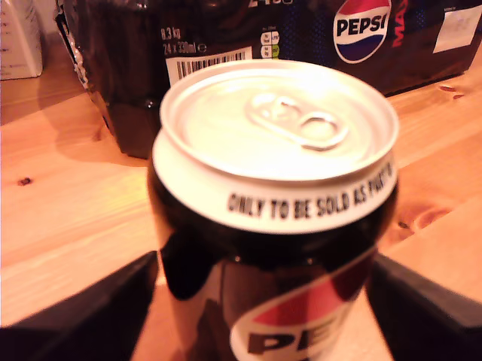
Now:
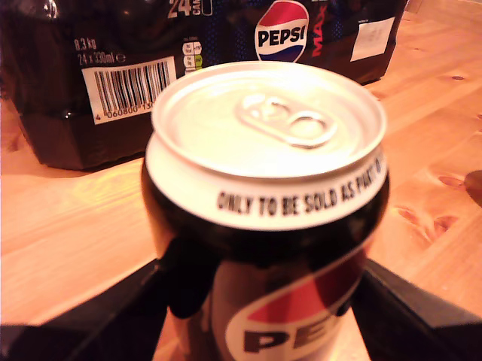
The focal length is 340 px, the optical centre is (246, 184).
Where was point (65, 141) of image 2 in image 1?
[146, 130]
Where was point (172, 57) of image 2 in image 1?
[250, 47]
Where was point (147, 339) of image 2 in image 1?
on the gripper
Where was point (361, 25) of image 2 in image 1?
[446, 14]
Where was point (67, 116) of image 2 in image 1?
[149, 105]
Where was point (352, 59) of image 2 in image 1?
[434, 51]
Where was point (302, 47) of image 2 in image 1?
[382, 36]
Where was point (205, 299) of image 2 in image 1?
moved
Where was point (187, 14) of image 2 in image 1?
[267, 3]
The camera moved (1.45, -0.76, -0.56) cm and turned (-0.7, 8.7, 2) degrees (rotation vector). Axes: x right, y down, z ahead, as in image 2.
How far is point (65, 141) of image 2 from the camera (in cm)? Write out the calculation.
Match in image 1: (146, 130)
Lens distortion: small
Without the rotation = (146, 130) rotated by (0.7, -8.7, -2) degrees = (84, 127)
Shift in x = 84 − 65 = 19 px
Pixels from centre = 84 − 246 = -162 px
Depth = (focal length × move right − pixels from centre × move ahead) / shift = (340 × 1.45 − (-162) × (-0.56)) / 19 = (493 − 90.72) / 19 = 402.28 / 19 = 21.2 cm
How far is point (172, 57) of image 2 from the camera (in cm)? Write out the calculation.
Match in image 1: (250, 47)
Lens distortion: small
Without the rotation = (250, 47) rotated by (0.7, -8.7, -2) degrees = (193, 41)
Shift in x = 193 − 172 = 21 px
Pixels from centre = 193 − 246 = -53 px
Depth = (focal length × move right − pixels from centre × move ahead) / shift = (340 × 1.45 − (-53) × (-0.56)) / 21 = (493 − 29.68) / 21 = 463.32 / 21 = 22.1 cm
